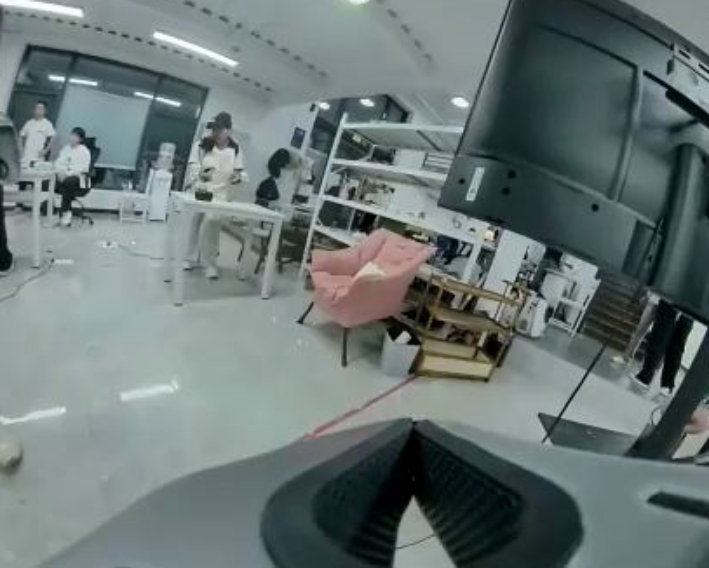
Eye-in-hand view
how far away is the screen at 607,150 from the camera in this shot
It's 30.8 cm away.
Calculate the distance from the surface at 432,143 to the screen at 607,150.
About 250.3 cm.
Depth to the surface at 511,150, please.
38.1 cm or so.
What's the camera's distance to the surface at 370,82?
Looks like 332.1 cm.
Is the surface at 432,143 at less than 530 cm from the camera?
yes
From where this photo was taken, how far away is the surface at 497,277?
It's about 212.8 cm away.
